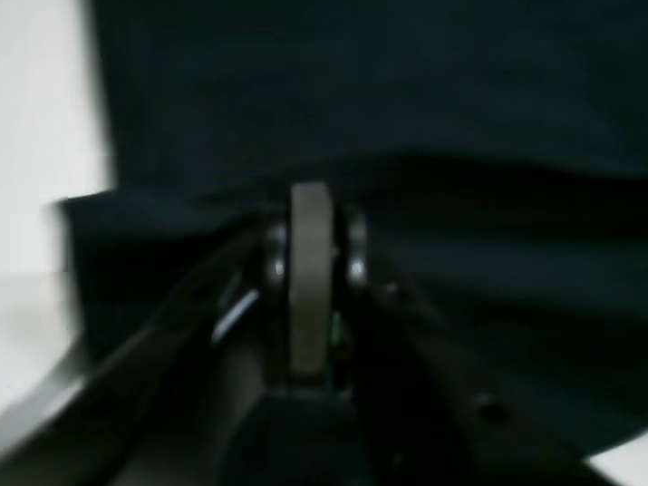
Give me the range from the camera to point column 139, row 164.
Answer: About 19.4 centimeters.
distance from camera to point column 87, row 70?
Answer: 21.0 centimeters, roughly.
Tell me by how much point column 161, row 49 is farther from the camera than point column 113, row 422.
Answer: Roughly 14.6 centimeters farther from the camera.
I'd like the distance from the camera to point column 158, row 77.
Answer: Estimated at 20.1 centimeters.
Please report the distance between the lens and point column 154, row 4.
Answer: That's 21.2 centimeters.
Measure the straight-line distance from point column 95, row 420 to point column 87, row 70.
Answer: Roughly 19.3 centimeters in a straight line.
